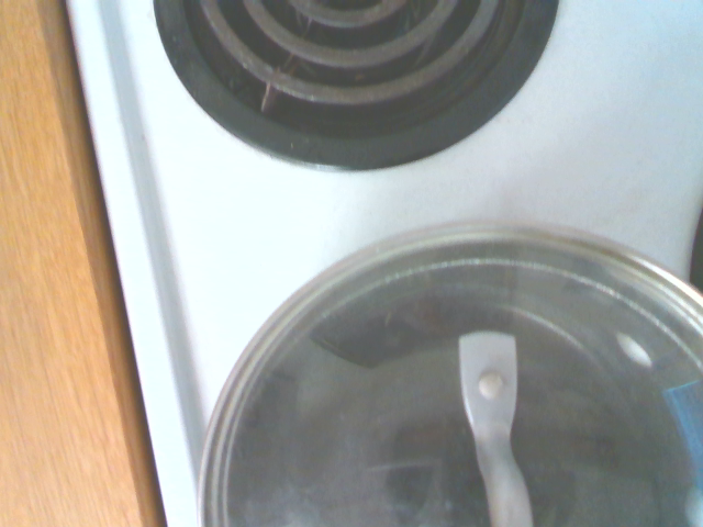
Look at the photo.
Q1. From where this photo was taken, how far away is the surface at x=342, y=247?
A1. 29.3 cm

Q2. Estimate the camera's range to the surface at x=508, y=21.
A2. 29.2 cm

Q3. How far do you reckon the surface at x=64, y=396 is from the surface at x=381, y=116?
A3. 18.0 cm

